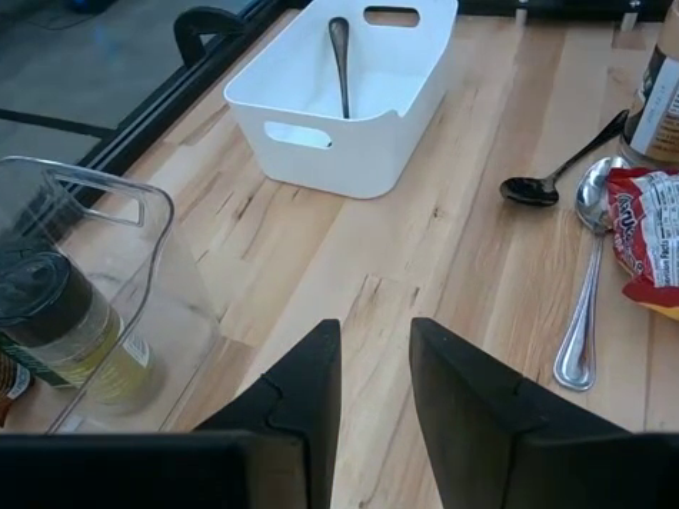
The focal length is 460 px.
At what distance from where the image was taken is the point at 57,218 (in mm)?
394

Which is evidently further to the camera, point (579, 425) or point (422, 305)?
point (422, 305)

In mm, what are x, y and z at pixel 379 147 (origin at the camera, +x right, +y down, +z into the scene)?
(29, -77, 336)

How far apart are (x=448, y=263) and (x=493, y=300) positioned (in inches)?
1.66

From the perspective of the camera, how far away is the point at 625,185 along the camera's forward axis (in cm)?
30.8

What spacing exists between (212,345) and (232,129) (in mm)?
250

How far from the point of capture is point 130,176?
0.445 m

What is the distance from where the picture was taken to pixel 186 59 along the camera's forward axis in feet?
1.998

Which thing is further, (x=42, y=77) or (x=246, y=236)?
(x=42, y=77)

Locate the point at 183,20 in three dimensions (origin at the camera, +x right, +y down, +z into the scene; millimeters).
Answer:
(-194, -291, 574)

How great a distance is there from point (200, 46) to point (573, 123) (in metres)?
0.455

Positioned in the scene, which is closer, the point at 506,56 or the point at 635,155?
the point at 635,155

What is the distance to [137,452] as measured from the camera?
35mm

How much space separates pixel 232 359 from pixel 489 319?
0.551 ft

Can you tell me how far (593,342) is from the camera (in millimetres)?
273

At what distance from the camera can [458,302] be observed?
11.98 inches

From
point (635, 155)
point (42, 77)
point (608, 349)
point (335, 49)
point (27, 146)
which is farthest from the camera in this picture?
point (42, 77)

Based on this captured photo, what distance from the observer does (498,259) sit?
321 millimetres

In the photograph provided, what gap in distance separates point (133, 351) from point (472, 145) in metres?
0.310

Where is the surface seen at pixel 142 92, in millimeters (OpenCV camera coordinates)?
(-1026, -843, 2400)

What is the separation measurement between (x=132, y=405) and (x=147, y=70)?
8.810 feet

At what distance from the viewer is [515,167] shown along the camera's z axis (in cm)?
37.6

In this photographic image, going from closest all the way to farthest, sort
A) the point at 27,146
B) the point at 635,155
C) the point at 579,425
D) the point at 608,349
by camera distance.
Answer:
the point at 579,425 < the point at 608,349 < the point at 635,155 < the point at 27,146
